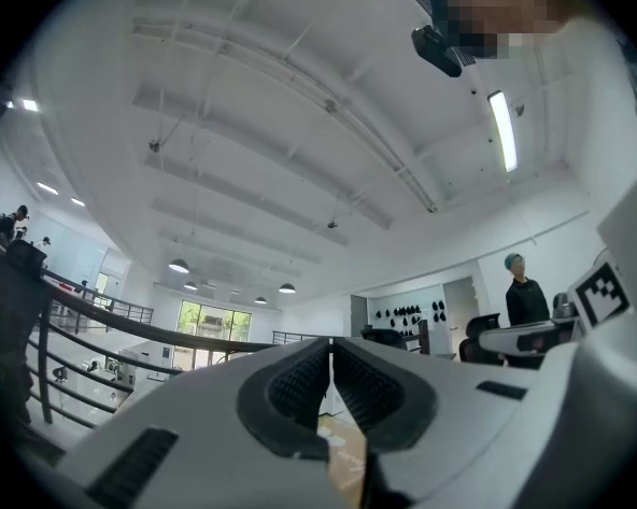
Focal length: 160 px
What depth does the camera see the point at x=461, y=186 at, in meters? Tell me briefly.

Depth: 2.43 meters.

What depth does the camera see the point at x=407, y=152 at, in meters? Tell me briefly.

Depth: 1.94 meters.

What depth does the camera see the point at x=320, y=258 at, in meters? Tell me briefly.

Depth: 5.87 meters.

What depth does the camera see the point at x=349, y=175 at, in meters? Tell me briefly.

Depth: 2.75 meters.

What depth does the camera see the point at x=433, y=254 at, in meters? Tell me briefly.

Depth: 3.00 meters.

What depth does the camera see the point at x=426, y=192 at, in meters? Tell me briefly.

Depth: 2.55 meters.

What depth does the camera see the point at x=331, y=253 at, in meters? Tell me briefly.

Around 5.45 meters.

